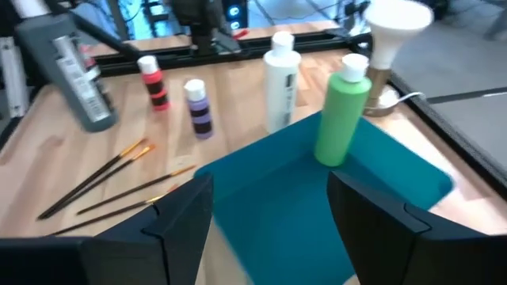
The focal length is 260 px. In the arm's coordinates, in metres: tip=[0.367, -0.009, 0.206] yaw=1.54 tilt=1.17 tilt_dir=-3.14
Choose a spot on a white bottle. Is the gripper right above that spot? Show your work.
White bottle: pixel (282, 58)
Spot straight below the gripper: below the image
Gap right in the image ≈ 0.024 m
Gap up in the image ≈ 0.263 m
Image right, in the arm's axes = (cos(yaw), sin(yaw)) = (cos(1.54), sin(1.54)) = (0.031, 1.000)
Image up, in the arm's axes = (-sin(yaw), cos(yaw)) = (-1.000, 0.031)
Move = gap right × image right + gap up × image up = 0.024 × (0.031, 1.000) + 0.263 × (-1.000, 0.031) = (-0.262, 0.032) m
Goal = tip + move = (0.367, -0.009) + (-0.262, 0.032) = (0.105, 0.023) m
Length of the move = √((-0.262)² + 0.032²) = 0.264 m
Lined up (within 0.02 m)? 0.264 ≥ 0.02, so no
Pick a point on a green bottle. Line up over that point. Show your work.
Green bottle: pixel (349, 84)
Spot straight below the gripper: below the image
Gap right in the image ≈ 0.098 m
Gap up in the image ≈ 0.197 m
Image right, in the arm's axes = (cos(yaw), sin(yaw)) = (cos(1.54), sin(1.54)) = (0.031, 1.000)
Image up, in the arm's axes = (-sin(yaw), cos(yaw)) = (-1.000, 0.031)
Move = gap right × image right + gap up × image up = 0.098 × (0.031, 1.000) + 0.197 × (-1.000, 0.031) = (-0.194, 0.104) m
Goal = tip + move = (0.367, -0.009) + (-0.194, 0.104) = (0.173, 0.095) m
Length of the move = √((-0.194)² + 0.104²) = 0.220 m
Lined up to begin with (within 0.02 m)? 0.220 ≥ 0.02, so no
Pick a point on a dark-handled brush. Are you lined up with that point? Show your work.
Dark-handled brush: pixel (48, 213)
Spot straight below the gripper: below the image
Gap right in the image ≈ -0.296 m
Gap up in the image ≈ 0.111 m
Image right, in the arm's axes = (cos(yaw), sin(yaw)) = (cos(1.54), sin(1.54)) = (0.031, 1.000)
Image up, in the arm's axes = (-sin(yaw), cos(yaw)) = (-1.000, 0.031)
Move = gap right × image right + gap up × image up = -0.296 × (0.031, 1.000) + 0.111 × (-1.000, 0.031) = (-0.120, -0.293) m
Goal = tip + move = (0.367, -0.009) + (-0.120, -0.293) = (0.247, -0.302) m
Length of the move = √((-0.120)² + (-0.293)²) = 0.317 m
Lined up (within 0.02 m)? 0.317 ≥ 0.02, so no
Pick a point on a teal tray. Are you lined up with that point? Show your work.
Teal tray: pixel (272, 210)
Spot straight below the gripper: below the image
Gap right in the image ≈ 0.001 m
Gap up in the image ≈ 0.117 m
Image right, in the arm's axes = (cos(yaw), sin(yaw)) = (cos(1.54), sin(1.54)) = (0.031, 1.000)
Image up, in the arm's axes = (-sin(yaw), cos(yaw)) = (-1.000, 0.031)
Move = gap right × image right + gap up × image up = 0.001 × (0.031, 1.000) + 0.117 × (-1.000, 0.031) = (-0.117, 0.005) m
Goal = tip + move = (0.367, -0.009) + (-0.117, 0.005) = (0.250, -0.004) m
Length of the move = √((-0.117)² + 0.005²) = 0.117 m
Lined up (within 0.02 m)? 0.117 ≥ 0.02, so no
